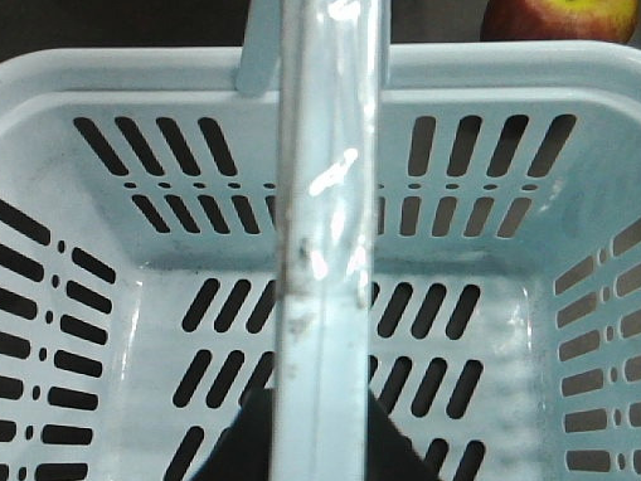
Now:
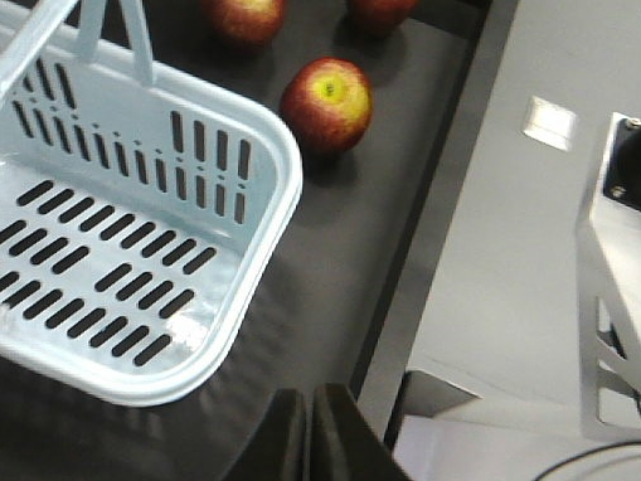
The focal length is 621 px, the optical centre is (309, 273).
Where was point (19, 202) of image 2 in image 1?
[187, 324]
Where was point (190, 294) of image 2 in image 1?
[476, 365]
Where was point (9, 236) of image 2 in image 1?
[198, 379]
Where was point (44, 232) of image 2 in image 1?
[240, 355]
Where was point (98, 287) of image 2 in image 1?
hidden
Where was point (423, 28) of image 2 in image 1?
out of view
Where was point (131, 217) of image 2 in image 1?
hidden
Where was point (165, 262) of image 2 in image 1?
[417, 332]
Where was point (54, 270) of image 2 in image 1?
hidden
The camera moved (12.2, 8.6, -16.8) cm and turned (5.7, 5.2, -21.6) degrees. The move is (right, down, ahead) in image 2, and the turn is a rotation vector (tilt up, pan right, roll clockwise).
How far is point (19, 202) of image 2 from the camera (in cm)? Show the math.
In image 1: (187, 324)
Lens distortion: small
Without the rotation = (187, 324) rotated by (-5.7, -5.2, 21.6) degrees = (105, 326)
Shift in y = 326 - 202 = 124 px
Pixels from centre = 326 - 273 = 53 px
Depth = (focal length × move down - pixels from centre × move ahead) / shift = (621 × 8.6 - 53 × (-16.8)) / 124 = (5340.6 - (-890.4)) / 124 = 6231 / 124 = 50.2 cm
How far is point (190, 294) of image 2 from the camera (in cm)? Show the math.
In image 1: (476, 365)
Lens distortion: small
Without the rotation = (476, 365) rotated by (-5.7, -5.2, 21.6) degrees = (364, 471)
Shift in y = 471 - 294 = 177 px
Pixels from centre = 471 - 273 = 198 px
Depth = (focal length × move down - pixels from centre × move ahead) / shift = (621 × 8.6 - 198 × (-16.8)) / 177 = (5340.6 - (-3326.4)) / 177 = 8667 / 177 = 49.0 cm
